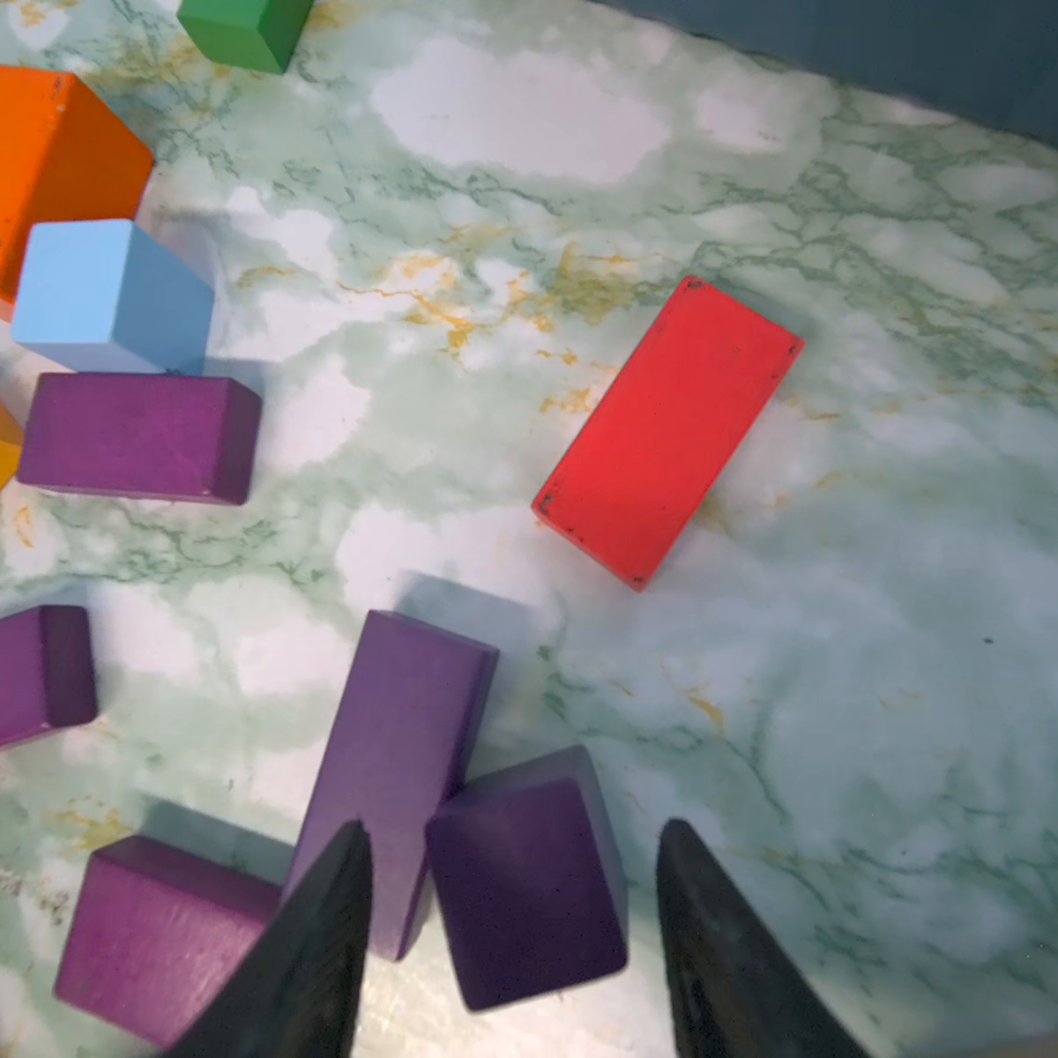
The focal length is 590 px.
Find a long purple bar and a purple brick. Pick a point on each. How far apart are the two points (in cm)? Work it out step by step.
Long purple bar: pixel (174, 916), depth ≈ 12.9 cm
Purple brick: pixel (121, 435), depth ≈ 14.9 cm
Difference across the image ≈ 10.4 cm
Depth difference = 14.9 − 12.9 = 2.0 cm
Distance = √(difference across the image² + depth difference²) = √(10.4² + 2.0²) = 10.6 cm
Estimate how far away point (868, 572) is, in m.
0.131
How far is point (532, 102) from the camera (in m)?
0.166
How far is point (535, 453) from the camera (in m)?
0.148
